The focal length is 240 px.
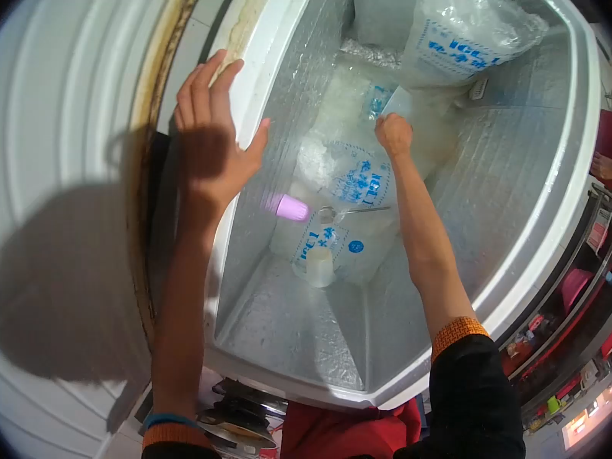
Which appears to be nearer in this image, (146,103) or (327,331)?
(146,103)

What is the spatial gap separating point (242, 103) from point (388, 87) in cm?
57.0

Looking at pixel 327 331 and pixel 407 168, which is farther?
pixel 327 331

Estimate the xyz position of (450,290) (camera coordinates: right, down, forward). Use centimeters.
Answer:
(19.1, 8.1, 26.3)

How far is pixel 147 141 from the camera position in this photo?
204 millimetres

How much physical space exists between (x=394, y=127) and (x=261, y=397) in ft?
4.043

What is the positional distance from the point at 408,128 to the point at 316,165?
0.266 m

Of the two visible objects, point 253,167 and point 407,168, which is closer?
point 253,167

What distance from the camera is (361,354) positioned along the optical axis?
0.593 metres

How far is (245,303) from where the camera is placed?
62.6cm

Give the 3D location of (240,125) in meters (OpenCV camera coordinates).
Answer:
(-0.079, -0.127, 0.260)

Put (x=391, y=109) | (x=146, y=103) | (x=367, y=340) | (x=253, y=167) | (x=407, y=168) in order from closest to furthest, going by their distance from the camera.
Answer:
(x=146, y=103)
(x=253, y=167)
(x=407, y=168)
(x=391, y=109)
(x=367, y=340)

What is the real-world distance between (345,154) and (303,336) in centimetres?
52.3

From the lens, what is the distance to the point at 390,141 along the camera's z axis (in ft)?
1.542

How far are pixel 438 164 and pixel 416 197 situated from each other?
348mm

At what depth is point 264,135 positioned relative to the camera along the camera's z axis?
10.83 inches

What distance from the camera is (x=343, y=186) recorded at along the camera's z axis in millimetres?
651

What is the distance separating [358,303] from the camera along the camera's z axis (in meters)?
0.792

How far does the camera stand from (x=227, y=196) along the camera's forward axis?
0.826 feet

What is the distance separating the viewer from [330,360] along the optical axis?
549mm

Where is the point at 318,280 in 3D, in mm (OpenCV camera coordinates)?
(42, 173, 790)

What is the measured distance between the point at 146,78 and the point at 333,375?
2.184ft

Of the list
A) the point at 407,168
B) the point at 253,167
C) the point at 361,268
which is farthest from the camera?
the point at 361,268
